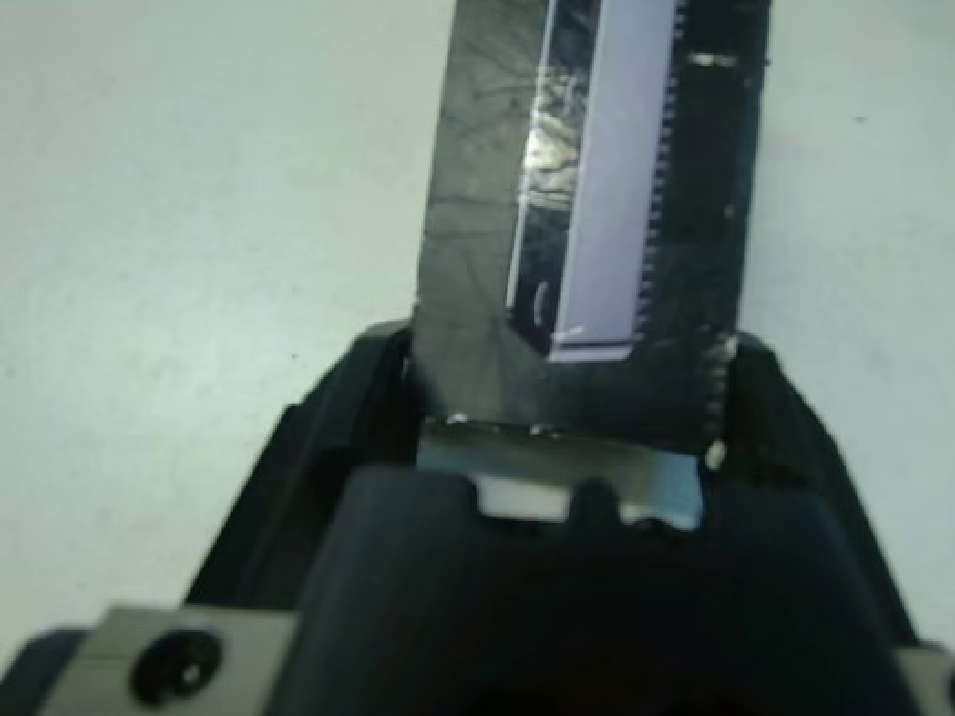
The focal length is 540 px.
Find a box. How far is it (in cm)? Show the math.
Pixel: (589, 215)
Endpoints: (434, 165), (750, 199)
Apparent size = sqrt((750 - 434)**2 + (199 - 165)**2) = 318 px
True size ~ 5.6 cm
Depth = focal length * true size / apparent size = 540 * 5.6 / 318 = 9.5 cm
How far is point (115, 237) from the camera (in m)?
0.107
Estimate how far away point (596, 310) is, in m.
0.092
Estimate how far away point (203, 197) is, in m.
0.112
